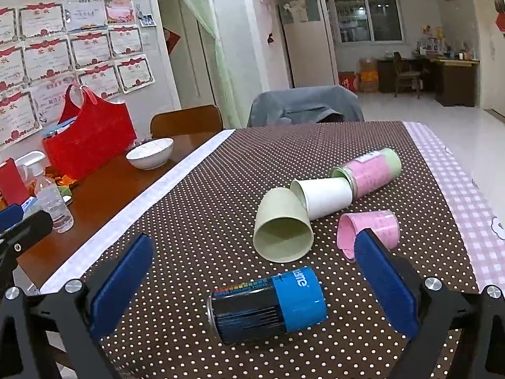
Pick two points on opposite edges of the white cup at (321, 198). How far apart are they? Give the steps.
Actual size ≈ 6.0 cm
Opposite edges: (320, 179), (323, 216)
Size in pixels = √((323 - 320)² + (216 - 179)²) = 37 px
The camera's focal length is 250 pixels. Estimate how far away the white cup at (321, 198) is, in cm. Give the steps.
Distance = focal length × actual size / size in pixels = 250 × 6.0 / 37 = 40.5 cm
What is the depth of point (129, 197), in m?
0.62
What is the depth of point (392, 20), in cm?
378.5
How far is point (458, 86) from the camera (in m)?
2.73
